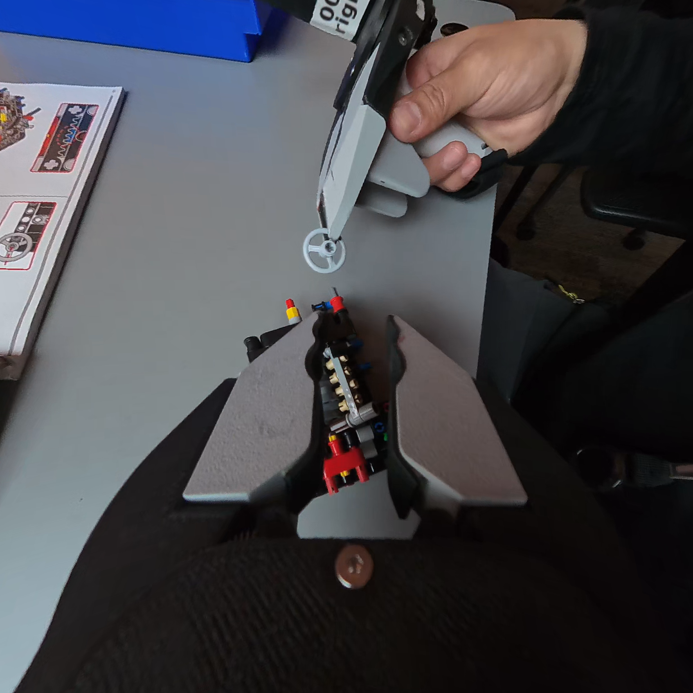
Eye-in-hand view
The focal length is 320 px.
How far away does the spot at <2, 422> sit from the point where this was shot (centimetres)?
Depth: 18.8 centimetres.
How far off is the spot at <285, 31> from whoever took this picture (centimetres)?
It's roughly 33.8 centimetres from the lens.
Who is nearer to the camera, the spot at <465, 142> or the spot at <479, 663>?
The spot at <479, 663>, it seems.
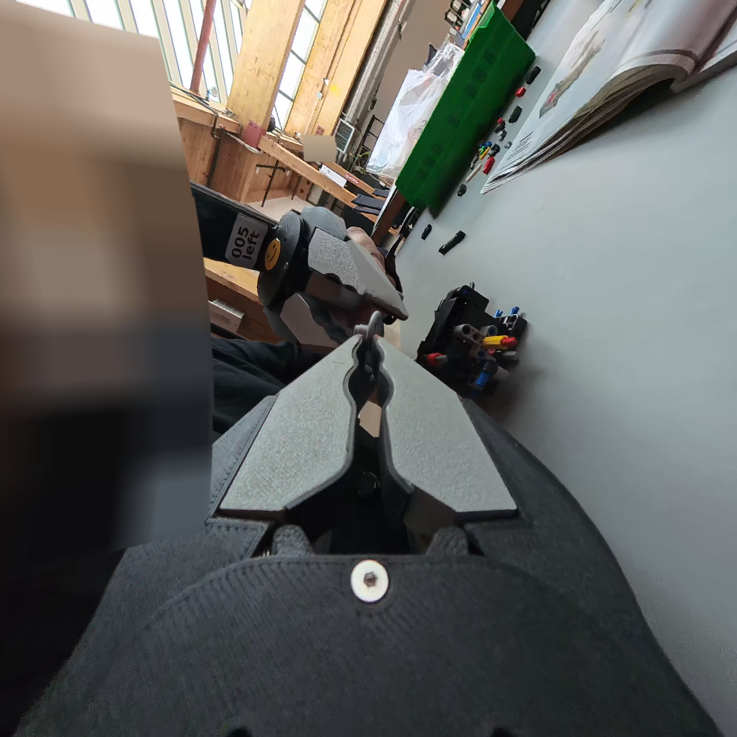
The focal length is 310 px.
How far away does the spot at <301, 384> sit from the point where this was shot (centimetres)?
Depth: 10.2 centimetres.
How far off is the spot at <421, 188> from whoever took this picture (centimetres)?
It's roughly 62.0 centimetres from the lens.
Who is nearer to the camera, the spot at <588, 241> or the spot at <730, 205>?
The spot at <730, 205>, it seems.
